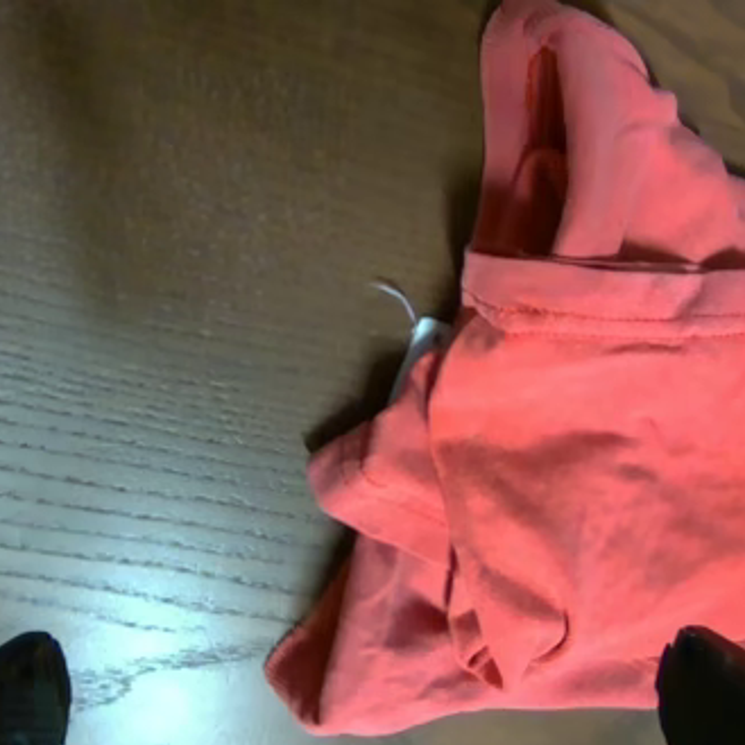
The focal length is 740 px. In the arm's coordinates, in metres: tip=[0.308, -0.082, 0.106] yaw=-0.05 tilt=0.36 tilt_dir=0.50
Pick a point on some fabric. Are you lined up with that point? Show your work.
Fabric: at (730, 433)
Where the gripper would land: (232, 419)
Gap right in the image ≈ 0.157 m
Gap up in the image ≈ -0.013 m
Image right, in the arm's axes = (cos(yaw), sin(yaw)) = (cos(-0.05), sin(-0.05)) = (0.999, -0.050)
Image up, in the arm's axes = (-sin(yaw), cos(yaw)) = (0.050, 0.999)
Move = gap right × image right + gap up × image up = 0.157 × (0.999, -0.050) + (-0.013) × (0.050, 0.999) = (0.156, -0.021) m
New position = tip + move = (0.308, -0.082) + (0.156, -0.021) = (0.464, -0.103) m
Length of the move = √(0.156² + (-0.021)²) = 0.157 m
Lined up (within 0.02 m)? 0.157 ≥ 0.02, so no
